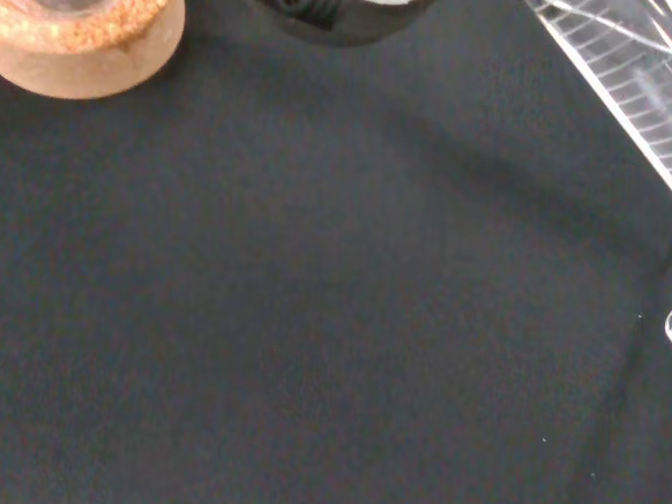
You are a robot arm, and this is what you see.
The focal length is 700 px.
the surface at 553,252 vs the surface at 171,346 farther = surface at 553,252
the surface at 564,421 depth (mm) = 248
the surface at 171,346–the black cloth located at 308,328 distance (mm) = 46
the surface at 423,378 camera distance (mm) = 244
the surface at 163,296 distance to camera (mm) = 239
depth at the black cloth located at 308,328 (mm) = 244
